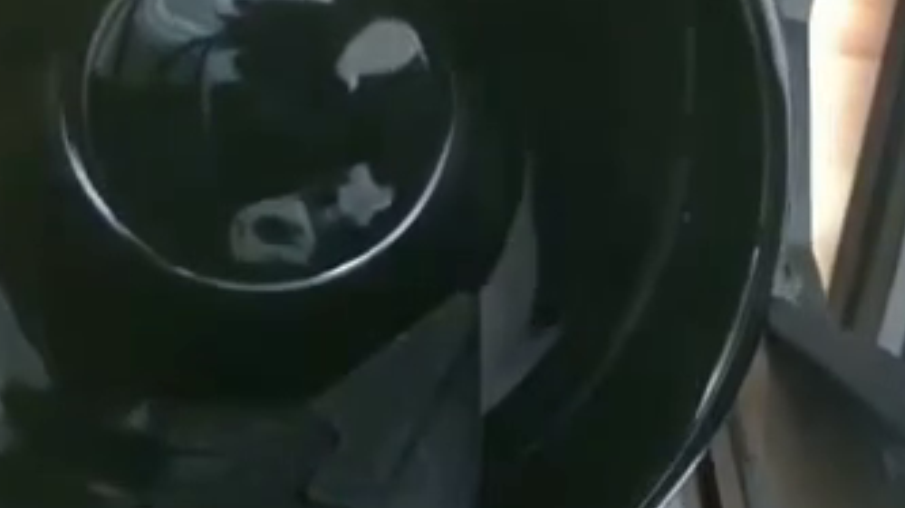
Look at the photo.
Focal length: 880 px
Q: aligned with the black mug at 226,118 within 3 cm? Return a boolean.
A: false
